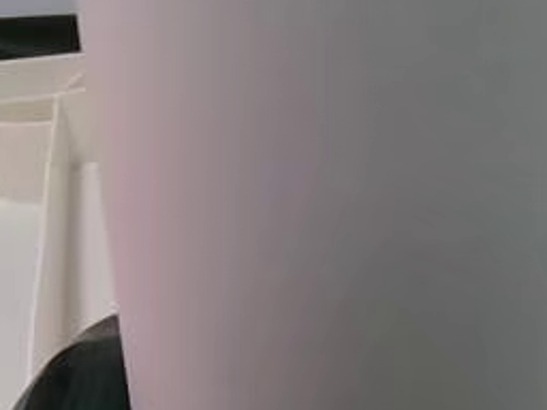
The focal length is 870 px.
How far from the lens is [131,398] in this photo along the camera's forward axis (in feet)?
0.21

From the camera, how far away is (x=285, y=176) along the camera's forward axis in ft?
0.17

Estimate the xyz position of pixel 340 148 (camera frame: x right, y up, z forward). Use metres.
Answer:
(0.004, 0.003, 0.051)

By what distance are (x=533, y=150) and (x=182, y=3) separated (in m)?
0.02

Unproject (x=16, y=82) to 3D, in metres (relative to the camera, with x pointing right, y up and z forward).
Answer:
(-0.096, 0.045, 0.324)

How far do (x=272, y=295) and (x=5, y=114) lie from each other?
28.9 cm

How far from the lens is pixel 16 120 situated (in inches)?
12.59

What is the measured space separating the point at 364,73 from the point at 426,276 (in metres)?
0.01

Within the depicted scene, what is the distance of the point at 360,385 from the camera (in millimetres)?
53

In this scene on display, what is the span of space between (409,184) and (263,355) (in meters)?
0.01

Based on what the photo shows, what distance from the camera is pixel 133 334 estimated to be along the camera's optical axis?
0.06m

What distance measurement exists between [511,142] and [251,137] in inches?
0.60

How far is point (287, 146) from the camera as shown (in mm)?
51

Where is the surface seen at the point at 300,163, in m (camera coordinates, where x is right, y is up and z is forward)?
(0.002, 0.002, 0.051)

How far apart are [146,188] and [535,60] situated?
0.97 inches

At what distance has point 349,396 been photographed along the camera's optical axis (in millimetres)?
53

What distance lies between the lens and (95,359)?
0.229ft

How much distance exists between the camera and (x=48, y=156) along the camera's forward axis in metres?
0.29
